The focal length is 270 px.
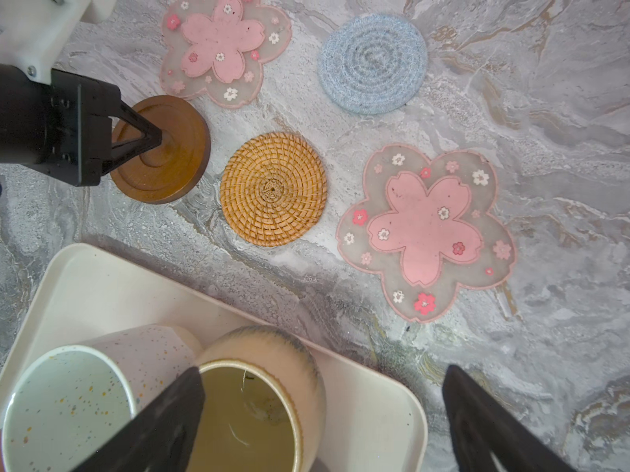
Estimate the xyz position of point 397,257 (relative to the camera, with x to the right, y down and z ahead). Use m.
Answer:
(0.075, 0.018, 0.241)

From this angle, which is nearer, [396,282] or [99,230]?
[396,282]

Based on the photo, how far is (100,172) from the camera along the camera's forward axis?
0.633 feet

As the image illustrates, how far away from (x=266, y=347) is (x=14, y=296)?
312mm

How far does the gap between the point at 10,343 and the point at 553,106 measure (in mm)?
580

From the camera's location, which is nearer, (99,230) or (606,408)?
(606,408)

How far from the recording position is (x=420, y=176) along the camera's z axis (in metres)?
0.245

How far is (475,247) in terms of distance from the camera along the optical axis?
0.230m

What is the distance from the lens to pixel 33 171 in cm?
30.7

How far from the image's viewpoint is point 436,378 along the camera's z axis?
0.225 m

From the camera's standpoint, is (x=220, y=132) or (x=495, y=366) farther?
(x=220, y=132)

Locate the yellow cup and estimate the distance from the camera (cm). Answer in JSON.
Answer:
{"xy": [264, 354], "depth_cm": 16.4}

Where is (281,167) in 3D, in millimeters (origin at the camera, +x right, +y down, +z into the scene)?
(-32, -64, 263)

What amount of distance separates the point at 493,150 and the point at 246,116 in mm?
246

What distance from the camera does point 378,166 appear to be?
0.250 metres

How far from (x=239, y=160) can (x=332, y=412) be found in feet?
0.769

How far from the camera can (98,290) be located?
0.898ft

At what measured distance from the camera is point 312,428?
0.529 feet
